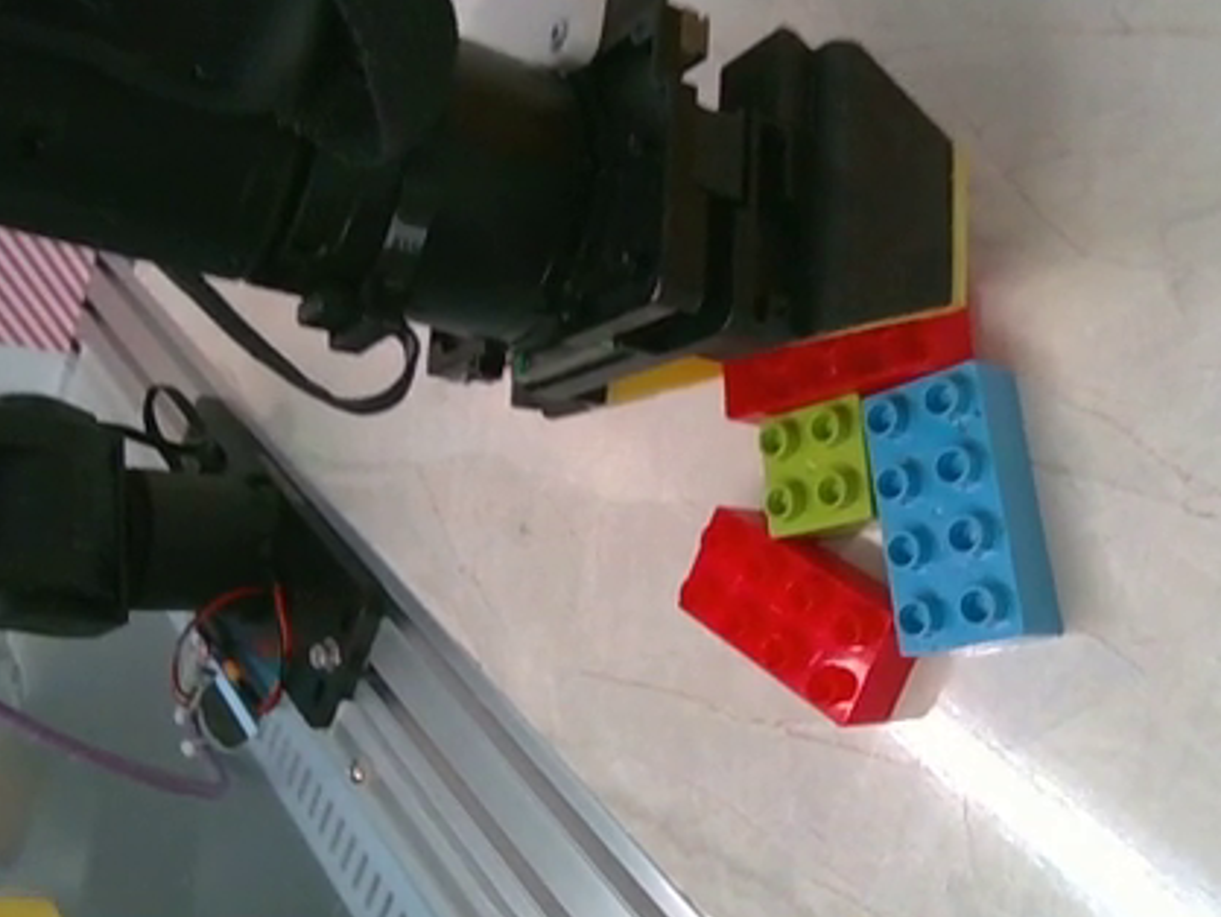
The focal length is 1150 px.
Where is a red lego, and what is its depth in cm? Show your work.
Position in the image: (784, 603)
Opposite edges: (702, 541), (904, 686)
Size in the image = √((904 - 702)² + (686 - 541)²) = 249 px
True size ≈ 6.6 cm
Distance from the camera = focal length · true size / size in the image = 1150 · 6.6 / 249 = 30.5 cm
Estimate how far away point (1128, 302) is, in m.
0.26
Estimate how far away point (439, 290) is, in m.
0.21
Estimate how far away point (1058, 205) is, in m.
0.27
